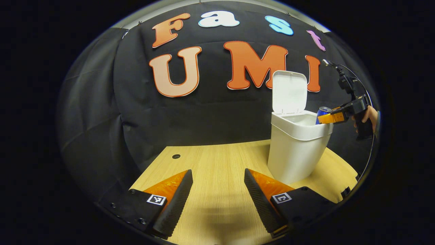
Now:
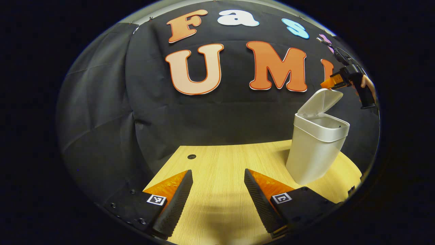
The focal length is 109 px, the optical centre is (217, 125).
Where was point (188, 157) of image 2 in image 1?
[173, 157]
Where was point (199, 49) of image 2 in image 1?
[179, 53]
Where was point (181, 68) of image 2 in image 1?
[163, 72]
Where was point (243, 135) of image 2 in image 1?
[224, 135]
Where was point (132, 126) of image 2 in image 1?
[120, 128]
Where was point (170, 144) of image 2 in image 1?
[156, 144]
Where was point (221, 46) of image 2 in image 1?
[198, 49]
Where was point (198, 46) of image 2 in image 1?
[179, 50]
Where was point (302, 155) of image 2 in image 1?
[281, 154]
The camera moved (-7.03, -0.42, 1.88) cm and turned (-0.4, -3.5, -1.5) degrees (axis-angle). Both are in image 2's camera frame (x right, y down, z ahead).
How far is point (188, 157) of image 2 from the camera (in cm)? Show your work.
Match in image 1: (173, 157)
Lens distortion: too large to triangulate
Depth by eye ≈ 61.1 cm
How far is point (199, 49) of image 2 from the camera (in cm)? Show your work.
Match in image 1: (179, 53)
Lens distortion: too large to triangulate
Depth by eye ≈ 41.7 cm
